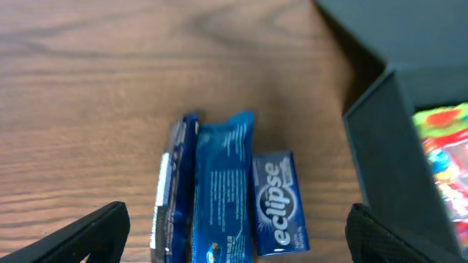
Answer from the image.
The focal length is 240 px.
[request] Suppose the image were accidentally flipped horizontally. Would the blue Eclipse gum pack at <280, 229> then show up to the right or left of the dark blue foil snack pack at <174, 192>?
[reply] left
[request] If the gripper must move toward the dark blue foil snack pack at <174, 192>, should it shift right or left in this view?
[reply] left
